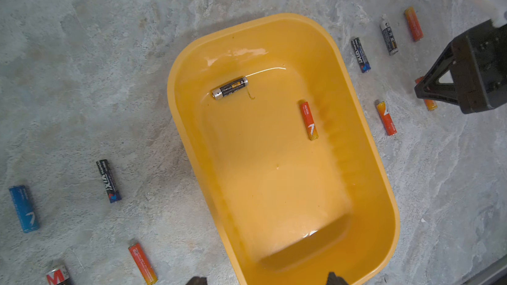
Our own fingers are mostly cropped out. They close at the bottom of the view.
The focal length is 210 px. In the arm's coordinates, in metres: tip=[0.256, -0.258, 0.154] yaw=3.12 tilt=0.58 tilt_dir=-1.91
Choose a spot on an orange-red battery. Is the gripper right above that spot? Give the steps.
Orange-red battery: pixel (310, 120)
Spot straight below the gripper: (245, 223)
Offset right in the picture: about 0.076 m
Offset up in the picture: about 0.111 m
Picture right, in the arm's axes = (cos(yaw), sin(yaw)) = (cos(3.12), sin(3.12)) = (-1.000, 0.022)
Picture up, in the arm's axes = (-sin(yaw), cos(yaw)) = (-0.022, -1.000)
Move = offset right * picture right + offset up * picture up = 0.076 * (-1.000, 0.022) + 0.111 * (-0.022, -1.000) = (-0.078, -0.109) m
Goal = tip + move = (0.256, -0.258) + (-0.078, -0.109) = (0.178, -0.367) m
Length of the move = sqrt((-0.078)^2 + (-0.109)^2) = 0.134 m
Lined up (within 0.02 m)? 0.134 >= 0.02, so no
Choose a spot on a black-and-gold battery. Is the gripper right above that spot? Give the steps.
Black-and-gold battery: pixel (230, 87)
Spot straight below the gripper: (245, 223)
Offset right in the picture: about -0.018 m
Offset up in the picture: about 0.141 m
Picture right, in the arm's axes = (cos(yaw), sin(yaw)) = (cos(3.12), sin(3.12)) = (-1.000, 0.022)
Picture up, in the arm's axes = (-sin(yaw), cos(yaw)) = (-0.022, -1.000)
Move = offset right * picture right + offset up * picture up = -0.018 * (-1.000, 0.022) + 0.141 * (-0.022, -1.000) = (0.015, -0.141) m
Goal = tip + move = (0.256, -0.258) + (0.015, -0.141) = (0.271, -0.399) m
Length of the move = sqrt(0.015^2 + (-0.141)^2) = 0.142 m
Lined up (within 0.02 m)? 0.142 >= 0.02, so no
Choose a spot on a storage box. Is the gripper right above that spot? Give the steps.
Storage box: pixel (387, 197)
Spot straight below the gripper: (245, 223)
Offset right in the picture: about 0.136 m
Offset up in the picture: about 0.027 m
Picture right, in the arm's axes = (cos(yaw), sin(yaw)) = (cos(3.12), sin(3.12)) = (-1.000, 0.022)
Picture up, in the arm's axes = (-sin(yaw), cos(yaw)) = (-0.022, -1.000)
Move = offset right * picture right + offset up * picture up = 0.136 * (-1.000, 0.022) + 0.027 * (-0.022, -1.000) = (-0.137, -0.024) m
Goal = tip + move = (0.256, -0.258) + (-0.137, -0.024) = (0.119, -0.282) m
Length of the move = sqrt((-0.137)^2 + (-0.024)^2) = 0.139 m
Lined up (within 0.02 m)? 0.139 >= 0.02, so no
